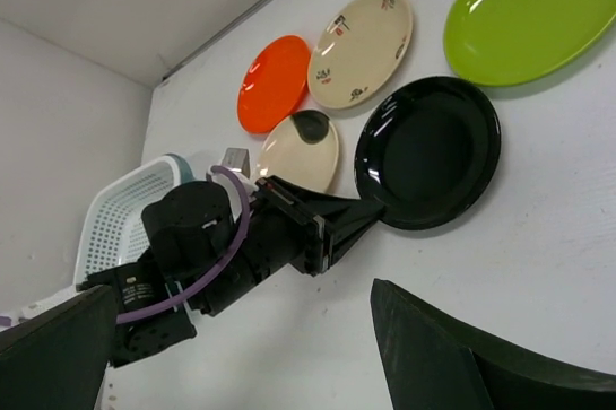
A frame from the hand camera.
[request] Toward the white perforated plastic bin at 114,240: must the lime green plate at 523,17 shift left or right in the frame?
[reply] left
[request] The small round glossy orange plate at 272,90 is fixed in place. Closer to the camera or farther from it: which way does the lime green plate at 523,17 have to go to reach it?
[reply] farther
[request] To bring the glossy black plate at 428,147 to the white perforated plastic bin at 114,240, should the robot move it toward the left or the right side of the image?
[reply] left
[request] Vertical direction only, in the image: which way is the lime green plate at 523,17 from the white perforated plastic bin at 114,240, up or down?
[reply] up
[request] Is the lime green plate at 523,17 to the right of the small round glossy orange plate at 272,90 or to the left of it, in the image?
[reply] right
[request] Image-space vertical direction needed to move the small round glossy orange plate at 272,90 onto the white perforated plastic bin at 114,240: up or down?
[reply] down
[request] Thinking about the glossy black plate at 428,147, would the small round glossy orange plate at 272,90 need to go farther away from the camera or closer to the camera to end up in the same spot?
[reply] closer
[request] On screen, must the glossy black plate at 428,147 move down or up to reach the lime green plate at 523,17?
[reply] up
